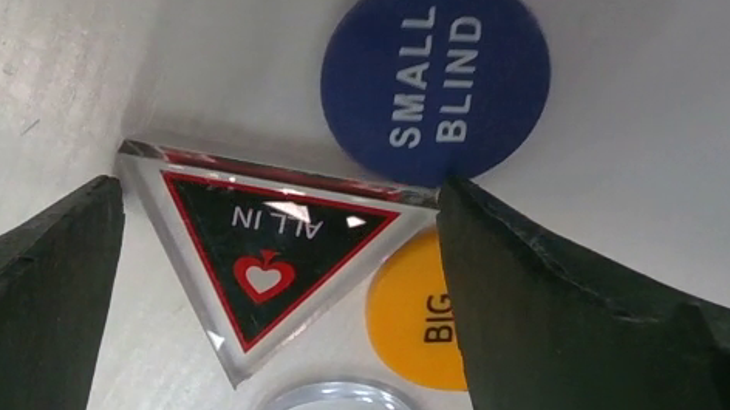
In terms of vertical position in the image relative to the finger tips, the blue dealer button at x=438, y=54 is further up.
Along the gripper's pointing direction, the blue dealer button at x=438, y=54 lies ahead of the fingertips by 1.4 cm.
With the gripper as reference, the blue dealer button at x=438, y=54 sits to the right.
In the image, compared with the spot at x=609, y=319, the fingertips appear higher.
